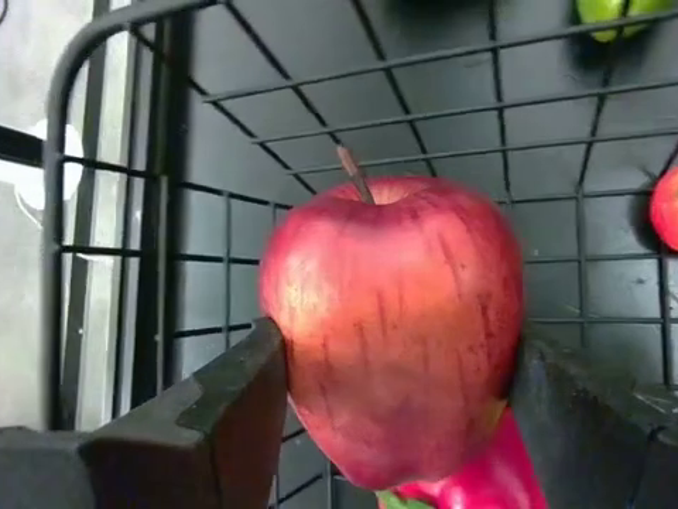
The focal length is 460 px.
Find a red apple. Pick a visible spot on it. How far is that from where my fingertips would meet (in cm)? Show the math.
Where the fingertips would meet: at (399, 338), depth ≈ 11.0 cm
Red apple: at (390, 323), depth ≈ 8.6 cm
Forward = object depth − fingertip depth = 8.6 − 11.0 = -2.4 cm
Right of the fingertips ≈ -0.4 cm
Down from the fingertips ≈ -0.7 cm
Total distance = √(forward² + right² + down²) = √((-2.4)² + (-0.4)² + (-0.7)²) = 2.5 cm
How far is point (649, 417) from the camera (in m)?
0.061
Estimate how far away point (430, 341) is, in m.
0.087
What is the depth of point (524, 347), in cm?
9.1
